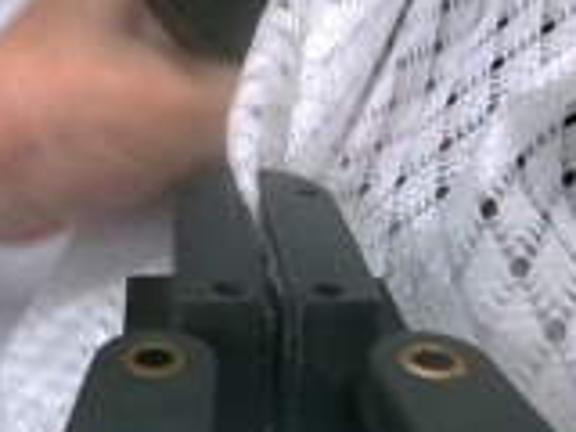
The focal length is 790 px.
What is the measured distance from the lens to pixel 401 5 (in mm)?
126

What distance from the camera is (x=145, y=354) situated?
7.2 centimetres

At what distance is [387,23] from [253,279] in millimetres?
58

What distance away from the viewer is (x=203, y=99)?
160mm

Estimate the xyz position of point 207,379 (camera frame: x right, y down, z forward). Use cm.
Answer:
(-0.7, 1.4, 6.8)

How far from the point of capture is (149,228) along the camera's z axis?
0.191 meters

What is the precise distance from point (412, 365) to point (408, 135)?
0.206ft

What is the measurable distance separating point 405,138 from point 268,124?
0.022 m

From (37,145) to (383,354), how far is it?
0.393ft

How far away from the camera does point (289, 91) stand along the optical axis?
0.414ft

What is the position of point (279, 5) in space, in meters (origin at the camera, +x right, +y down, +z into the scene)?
(-0.002, -0.036, 0.135)

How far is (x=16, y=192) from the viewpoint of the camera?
17.8cm

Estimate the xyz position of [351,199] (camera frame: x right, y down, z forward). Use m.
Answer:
(0.010, -0.003, 0.132)

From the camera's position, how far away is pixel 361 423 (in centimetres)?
8.1

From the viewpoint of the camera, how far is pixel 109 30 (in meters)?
0.167

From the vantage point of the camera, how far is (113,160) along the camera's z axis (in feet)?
0.552

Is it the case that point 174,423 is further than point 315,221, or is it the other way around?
point 315,221

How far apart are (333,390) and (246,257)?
0.059 ft
